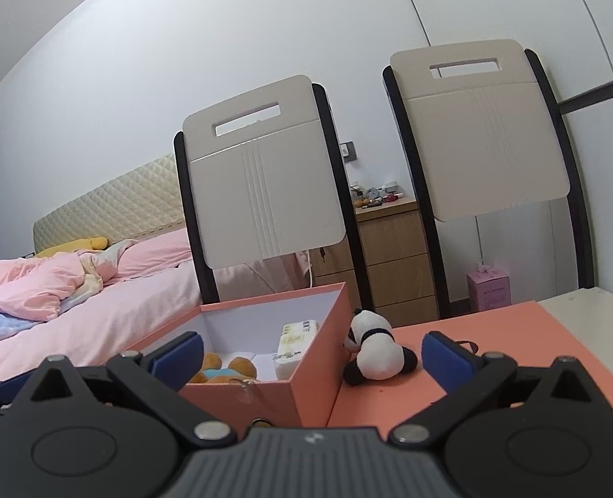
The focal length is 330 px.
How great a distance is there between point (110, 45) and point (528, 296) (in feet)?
8.451

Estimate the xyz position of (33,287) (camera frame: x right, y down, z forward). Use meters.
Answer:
(-0.743, 0.102, 0.694)

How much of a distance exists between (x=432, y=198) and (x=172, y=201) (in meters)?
1.302

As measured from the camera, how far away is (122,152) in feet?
5.450

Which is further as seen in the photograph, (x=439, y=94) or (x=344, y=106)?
(x=344, y=106)

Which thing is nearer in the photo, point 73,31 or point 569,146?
point 569,146

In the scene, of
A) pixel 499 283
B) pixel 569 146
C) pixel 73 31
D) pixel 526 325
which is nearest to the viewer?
pixel 526 325

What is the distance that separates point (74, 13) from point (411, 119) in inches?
109.63

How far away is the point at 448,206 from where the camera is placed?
559mm

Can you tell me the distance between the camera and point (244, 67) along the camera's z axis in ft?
4.856

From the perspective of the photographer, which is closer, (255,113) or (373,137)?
(255,113)

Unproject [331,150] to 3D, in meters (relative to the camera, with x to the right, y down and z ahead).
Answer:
(0.045, -0.182, 0.605)

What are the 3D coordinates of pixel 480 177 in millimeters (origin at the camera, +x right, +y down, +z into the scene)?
(312, -129, 542)

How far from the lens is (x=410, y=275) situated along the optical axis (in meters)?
1.066

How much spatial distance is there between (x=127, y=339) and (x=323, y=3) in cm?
166.6

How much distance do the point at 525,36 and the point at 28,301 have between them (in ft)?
4.415

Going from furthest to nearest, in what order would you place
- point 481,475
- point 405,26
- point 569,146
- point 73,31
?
point 73,31 > point 405,26 > point 569,146 > point 481,475

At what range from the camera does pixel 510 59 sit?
50.9 centimetres

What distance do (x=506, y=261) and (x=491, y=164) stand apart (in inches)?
28.56

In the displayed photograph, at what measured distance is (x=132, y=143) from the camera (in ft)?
5.390

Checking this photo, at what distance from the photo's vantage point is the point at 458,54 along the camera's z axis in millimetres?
536

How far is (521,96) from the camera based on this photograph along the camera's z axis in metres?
0.511

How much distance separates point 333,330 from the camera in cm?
41.5
